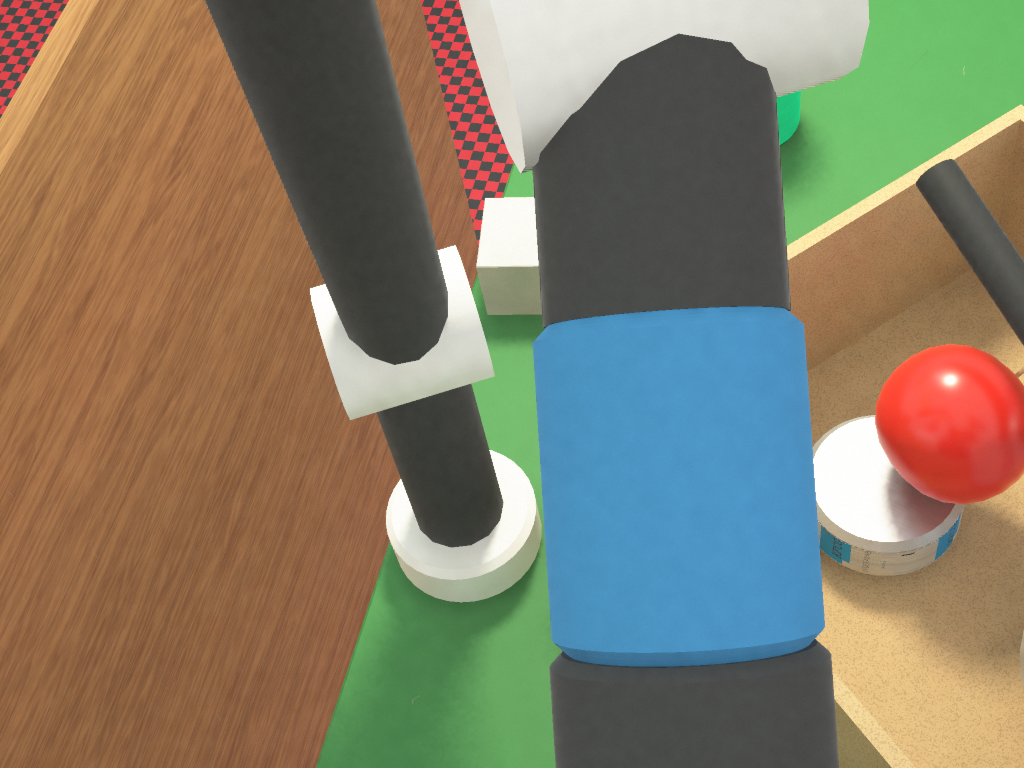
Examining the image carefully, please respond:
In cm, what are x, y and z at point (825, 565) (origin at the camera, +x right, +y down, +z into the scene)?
(16.9, 9.8, 81.3)

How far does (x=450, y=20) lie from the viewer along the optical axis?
8.029 ft

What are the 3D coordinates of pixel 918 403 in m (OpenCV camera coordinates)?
(0.199, 0.010, 0.736)

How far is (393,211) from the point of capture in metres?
0.546

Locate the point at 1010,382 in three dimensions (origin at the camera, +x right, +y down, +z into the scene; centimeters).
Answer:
(24.4, -0.1, 73.6)

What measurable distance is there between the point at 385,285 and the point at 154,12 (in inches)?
19.82

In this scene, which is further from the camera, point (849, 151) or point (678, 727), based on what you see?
point (849, 151)

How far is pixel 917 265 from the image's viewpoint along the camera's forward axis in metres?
0.870

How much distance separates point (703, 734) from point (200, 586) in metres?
0.972

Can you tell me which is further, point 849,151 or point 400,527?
point 849,151

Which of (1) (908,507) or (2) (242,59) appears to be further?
(1) (908,507)

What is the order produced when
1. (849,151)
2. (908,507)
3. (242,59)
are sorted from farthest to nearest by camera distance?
1. (849,151)
2. (908,507)
3. (242,59)

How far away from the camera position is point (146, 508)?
42.87 inches

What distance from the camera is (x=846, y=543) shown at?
786 millimetres

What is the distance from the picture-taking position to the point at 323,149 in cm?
49.1

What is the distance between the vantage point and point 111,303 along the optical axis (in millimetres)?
1003

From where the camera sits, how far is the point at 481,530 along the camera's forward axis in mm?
807

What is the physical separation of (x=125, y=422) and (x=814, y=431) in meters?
0.476

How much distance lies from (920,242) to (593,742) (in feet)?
2.070

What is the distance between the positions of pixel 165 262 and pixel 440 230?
638mm

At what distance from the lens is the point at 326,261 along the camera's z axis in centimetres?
57.8

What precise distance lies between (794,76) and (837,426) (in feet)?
1.805

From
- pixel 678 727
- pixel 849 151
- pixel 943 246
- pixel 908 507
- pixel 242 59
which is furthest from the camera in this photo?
pixel 849 151
